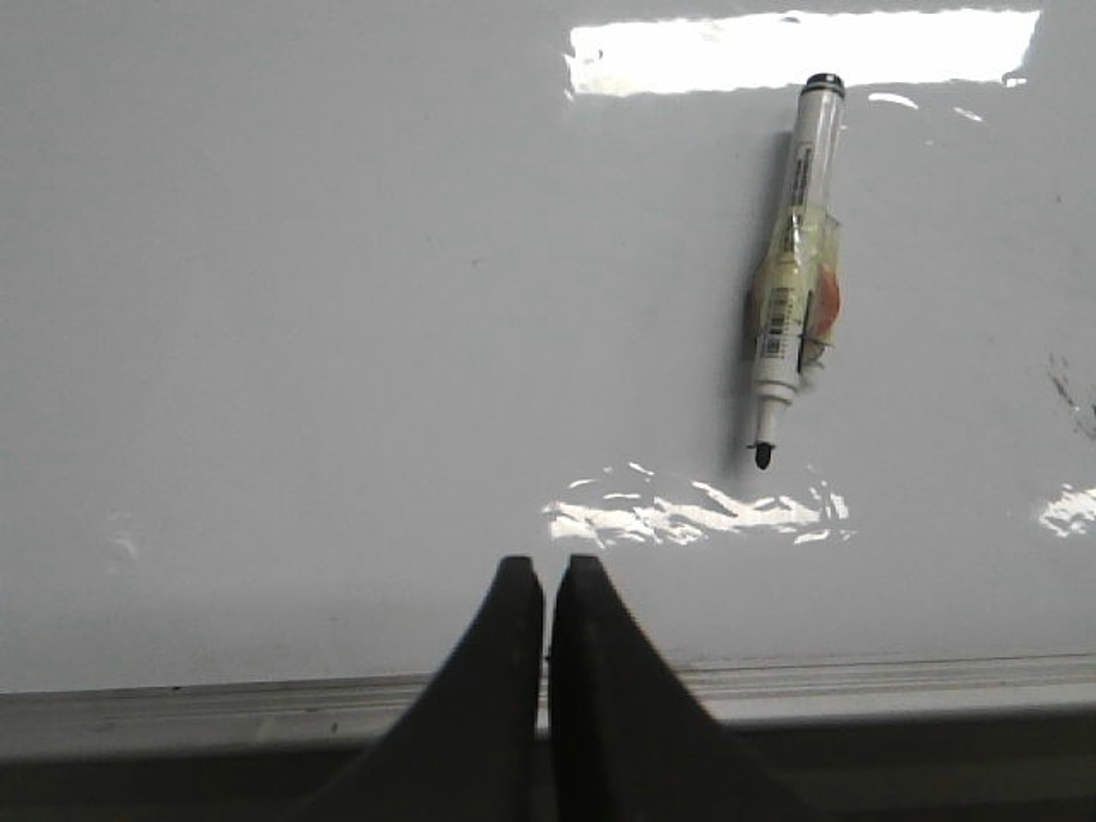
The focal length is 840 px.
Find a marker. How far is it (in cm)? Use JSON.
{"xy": [792, 269], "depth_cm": 27.2}
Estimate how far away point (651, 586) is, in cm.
27.4
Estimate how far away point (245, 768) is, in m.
0.248
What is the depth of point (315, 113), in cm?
30.0
